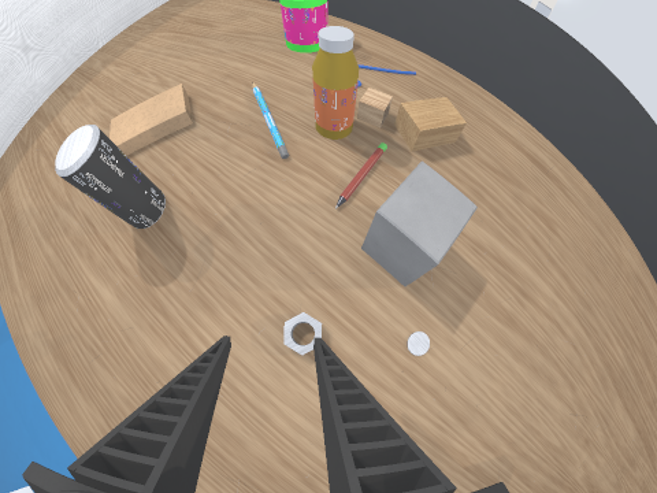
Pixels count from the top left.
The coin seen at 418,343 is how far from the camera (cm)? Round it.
About 25 centimeters.
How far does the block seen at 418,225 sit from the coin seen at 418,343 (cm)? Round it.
About 12 centimeters.
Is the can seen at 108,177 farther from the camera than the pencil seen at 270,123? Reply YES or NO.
NO.
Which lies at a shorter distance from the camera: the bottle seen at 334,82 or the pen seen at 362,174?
The bottle.
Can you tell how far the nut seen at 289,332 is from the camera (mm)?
About 234 millimeters.
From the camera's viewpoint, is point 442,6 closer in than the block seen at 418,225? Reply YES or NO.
NO.
